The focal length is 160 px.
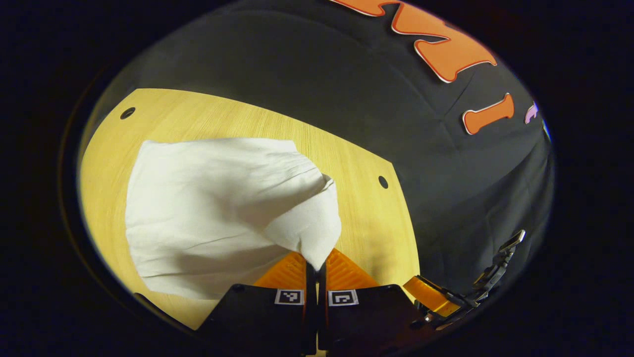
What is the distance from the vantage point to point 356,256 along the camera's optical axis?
23.8cm

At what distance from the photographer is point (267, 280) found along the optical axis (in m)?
0.080

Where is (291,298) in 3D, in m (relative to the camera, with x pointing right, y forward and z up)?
(-0.013, 0.057, -0.064)

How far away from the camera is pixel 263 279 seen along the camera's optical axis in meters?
0.080

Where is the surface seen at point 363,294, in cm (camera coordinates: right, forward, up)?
(2.4, 5.8, -6.5)

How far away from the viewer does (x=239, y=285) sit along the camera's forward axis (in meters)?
0.060

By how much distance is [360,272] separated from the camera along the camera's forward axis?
0.090 metres

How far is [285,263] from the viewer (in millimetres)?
103

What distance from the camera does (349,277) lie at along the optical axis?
0.279ft

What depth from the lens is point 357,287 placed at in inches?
2.90

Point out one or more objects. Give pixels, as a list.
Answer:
- table [366,218]
